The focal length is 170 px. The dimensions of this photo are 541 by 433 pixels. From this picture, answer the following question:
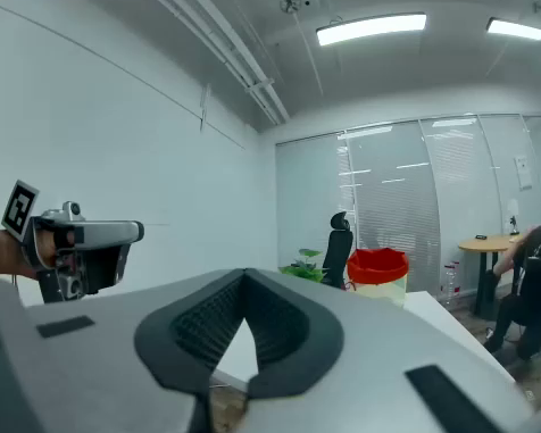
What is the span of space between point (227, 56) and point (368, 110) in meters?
2.102

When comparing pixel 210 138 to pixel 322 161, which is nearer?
pixel 210 138

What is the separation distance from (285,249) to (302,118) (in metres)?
2.080

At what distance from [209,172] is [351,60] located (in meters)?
2.991

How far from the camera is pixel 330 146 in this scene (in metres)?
2.337

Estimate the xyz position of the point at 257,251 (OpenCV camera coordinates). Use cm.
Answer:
(-18.5, 51.6, 250.0)

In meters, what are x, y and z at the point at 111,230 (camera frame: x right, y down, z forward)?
(-0.172, 0.022, 0.143)

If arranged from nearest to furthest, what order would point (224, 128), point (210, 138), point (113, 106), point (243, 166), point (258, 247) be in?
point (113, 106)
point (210, 138)
point (224, 128)
point (243, 166)
point (258, 247)

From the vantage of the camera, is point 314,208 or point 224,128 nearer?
point 224,128

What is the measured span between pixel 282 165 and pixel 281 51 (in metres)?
1.841

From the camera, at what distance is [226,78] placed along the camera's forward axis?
74.72 inches

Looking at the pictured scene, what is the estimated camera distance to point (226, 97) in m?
1.901

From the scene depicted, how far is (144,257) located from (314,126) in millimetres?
2706

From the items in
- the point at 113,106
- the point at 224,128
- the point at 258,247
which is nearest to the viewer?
the point at 113,106

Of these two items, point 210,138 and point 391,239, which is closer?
point 210,138

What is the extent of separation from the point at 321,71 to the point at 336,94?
61.2 cm

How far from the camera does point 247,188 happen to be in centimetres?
230.0

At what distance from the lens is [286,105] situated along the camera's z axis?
101.85 inches

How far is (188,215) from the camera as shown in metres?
1.391

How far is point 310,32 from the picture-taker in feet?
5.117

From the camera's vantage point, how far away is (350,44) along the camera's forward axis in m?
1.673

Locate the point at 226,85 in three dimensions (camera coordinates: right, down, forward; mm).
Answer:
(-576, -1809, 1893)

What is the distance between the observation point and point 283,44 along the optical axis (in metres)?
1.789
